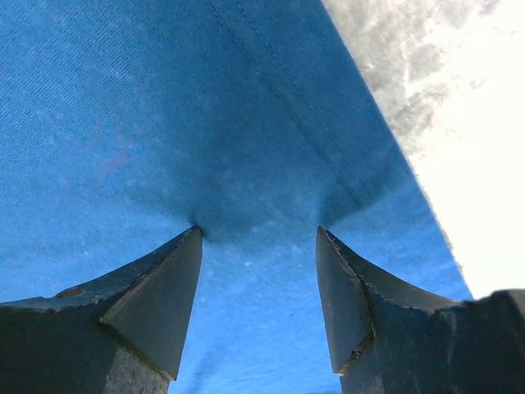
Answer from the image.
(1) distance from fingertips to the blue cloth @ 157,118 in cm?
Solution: The fingertips are 6.7 centimetres from the blue cloth.
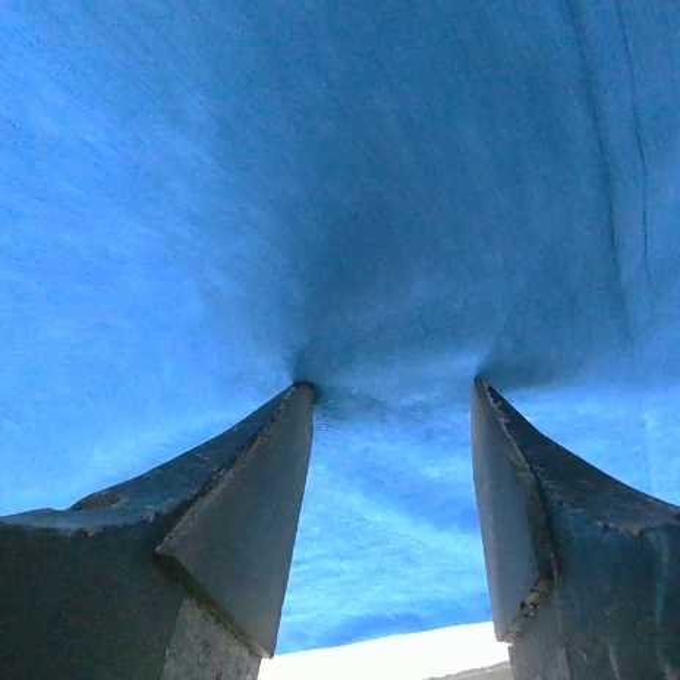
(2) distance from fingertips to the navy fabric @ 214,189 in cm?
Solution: The fingertips are 6.8 centimetres from the navy fabric.
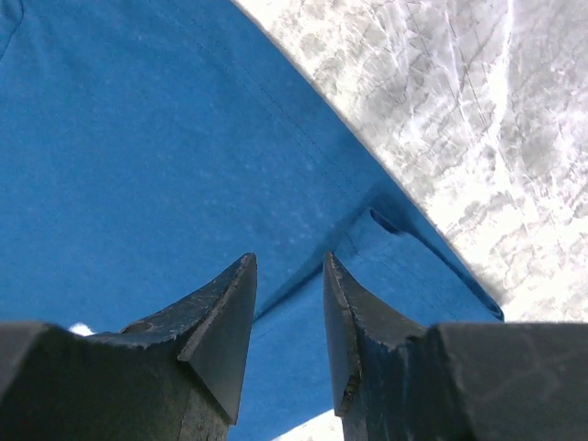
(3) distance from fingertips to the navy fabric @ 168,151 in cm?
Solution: The fingertips are 11.3 centimetres from the navy fabric @ 168,151.
